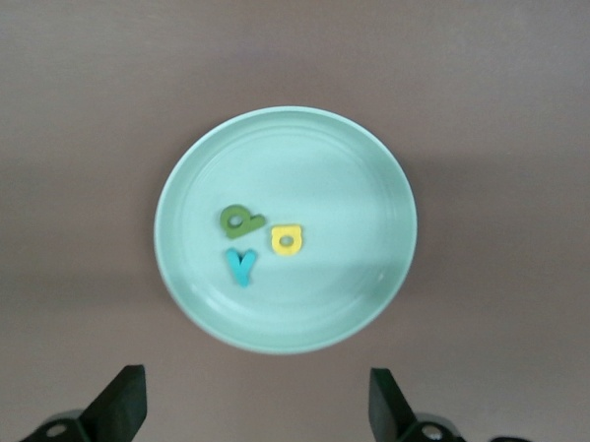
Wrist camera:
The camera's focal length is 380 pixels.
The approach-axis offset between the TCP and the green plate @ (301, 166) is 14.0 centimeters.
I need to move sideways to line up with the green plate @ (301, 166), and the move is 2.4 centimeters right.
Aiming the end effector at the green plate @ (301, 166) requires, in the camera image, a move up.
